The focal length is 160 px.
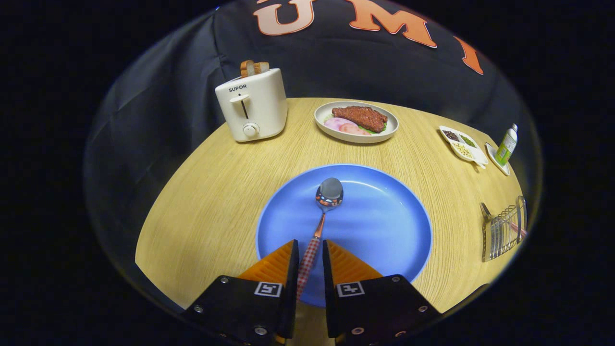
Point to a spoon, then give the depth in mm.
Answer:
[328,193], 199 mm

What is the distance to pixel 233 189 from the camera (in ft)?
0.779

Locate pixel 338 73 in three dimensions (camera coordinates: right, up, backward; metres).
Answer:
(0.110, 0.486, -0.487)

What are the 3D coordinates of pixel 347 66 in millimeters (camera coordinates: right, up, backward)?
(138, 507, -445)

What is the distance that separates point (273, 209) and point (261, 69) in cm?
32.2

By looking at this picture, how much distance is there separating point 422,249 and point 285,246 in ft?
0.499

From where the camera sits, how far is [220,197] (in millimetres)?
227

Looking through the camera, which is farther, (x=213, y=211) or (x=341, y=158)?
(x=341, y=158)

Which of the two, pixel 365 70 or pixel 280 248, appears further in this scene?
pixel 365 70

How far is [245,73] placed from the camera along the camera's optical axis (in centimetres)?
24.9

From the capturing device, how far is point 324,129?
308 millimetres

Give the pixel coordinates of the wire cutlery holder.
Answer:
(502, 233)

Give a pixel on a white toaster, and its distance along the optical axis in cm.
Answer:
(252,105), 25.1 cm

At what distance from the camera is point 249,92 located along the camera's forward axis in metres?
0.225

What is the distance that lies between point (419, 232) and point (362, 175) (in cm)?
12.2

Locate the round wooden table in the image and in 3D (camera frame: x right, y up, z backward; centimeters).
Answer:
(207,211), at (-16.7, -5.8, -20.7)

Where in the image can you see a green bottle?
[506,145]

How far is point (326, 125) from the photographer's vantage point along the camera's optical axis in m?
0.326

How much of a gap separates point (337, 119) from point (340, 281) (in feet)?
1.149

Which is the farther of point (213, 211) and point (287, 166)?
point (287, 166)

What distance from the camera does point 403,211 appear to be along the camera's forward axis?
0.177 meters

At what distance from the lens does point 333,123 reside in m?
0.328

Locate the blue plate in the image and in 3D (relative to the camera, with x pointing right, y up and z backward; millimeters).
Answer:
(384, 226), at (89, -67, -172)
